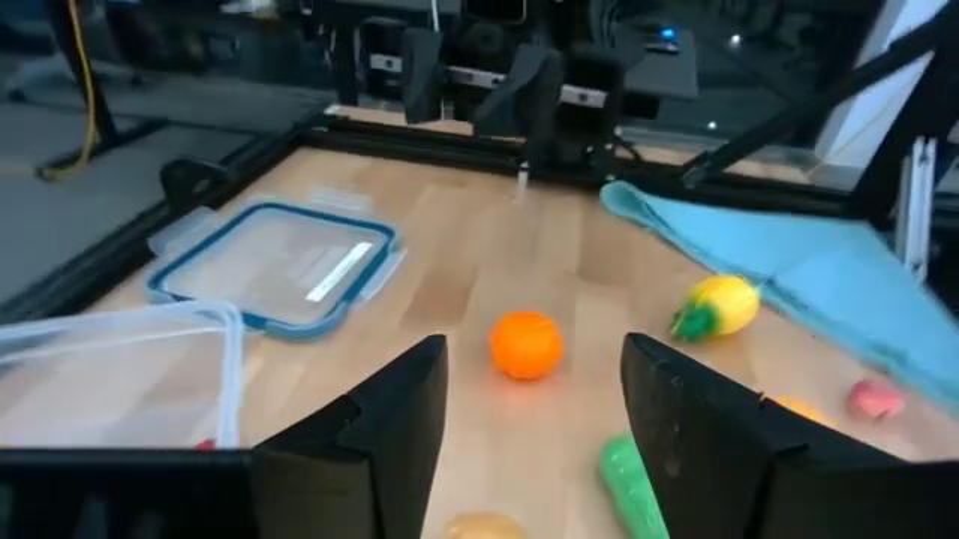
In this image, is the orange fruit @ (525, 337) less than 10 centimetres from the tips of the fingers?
No.
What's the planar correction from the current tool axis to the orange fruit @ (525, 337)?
Right 1.8 centimetres, down 10.2 centimetres.
